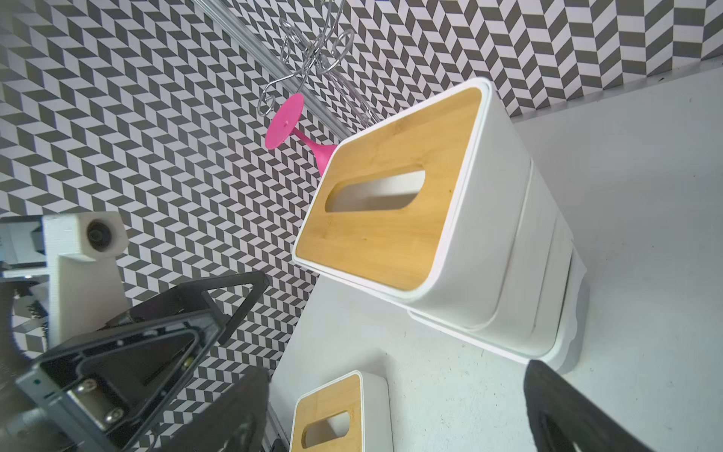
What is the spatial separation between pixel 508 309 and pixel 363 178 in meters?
0.14

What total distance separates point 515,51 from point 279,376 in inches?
31.06

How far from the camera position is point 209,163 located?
60.4cm

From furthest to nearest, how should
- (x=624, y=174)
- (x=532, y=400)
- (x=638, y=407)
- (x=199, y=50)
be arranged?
(x=199, y=50), (x=624, y=174), (x=638, y=407), (x=532, y=400)

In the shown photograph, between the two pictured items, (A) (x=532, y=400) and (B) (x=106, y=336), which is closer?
(A) (x=532, y=400)

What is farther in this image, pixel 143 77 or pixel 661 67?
pixel 143 77

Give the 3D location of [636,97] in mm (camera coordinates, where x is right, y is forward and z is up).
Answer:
(373, 358, 179)

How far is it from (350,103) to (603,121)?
530mm

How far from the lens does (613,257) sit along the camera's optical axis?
0.28 meters

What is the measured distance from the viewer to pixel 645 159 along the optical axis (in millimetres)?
310

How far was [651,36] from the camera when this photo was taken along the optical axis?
1.030 ft

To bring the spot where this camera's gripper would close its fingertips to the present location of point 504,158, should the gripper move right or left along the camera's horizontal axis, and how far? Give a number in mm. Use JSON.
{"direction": "right", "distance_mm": 69}

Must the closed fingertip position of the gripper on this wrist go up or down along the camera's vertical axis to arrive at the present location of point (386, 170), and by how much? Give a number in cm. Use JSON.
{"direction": "up", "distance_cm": 9.3}

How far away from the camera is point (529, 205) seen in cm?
16.5

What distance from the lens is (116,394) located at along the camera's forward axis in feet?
0.47

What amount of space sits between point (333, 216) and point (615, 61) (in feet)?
1.47

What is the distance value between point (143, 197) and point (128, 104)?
17.6 cm

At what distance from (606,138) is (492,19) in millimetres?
231

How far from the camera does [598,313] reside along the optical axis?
27.1 centimetres

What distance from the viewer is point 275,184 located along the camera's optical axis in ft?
2.31

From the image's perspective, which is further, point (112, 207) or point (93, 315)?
point (112, 207)

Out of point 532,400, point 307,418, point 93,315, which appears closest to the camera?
point 532,400

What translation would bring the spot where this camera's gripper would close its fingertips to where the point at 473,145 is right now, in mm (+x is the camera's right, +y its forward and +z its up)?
(46, 34, 92)

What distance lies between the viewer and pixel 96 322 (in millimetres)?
174

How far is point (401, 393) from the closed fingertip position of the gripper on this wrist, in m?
0.33

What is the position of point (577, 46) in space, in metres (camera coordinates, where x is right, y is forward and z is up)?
(0.289, 0.358, 0.247)

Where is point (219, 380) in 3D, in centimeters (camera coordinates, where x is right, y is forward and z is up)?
(-37.7, 61.9, -33.8)
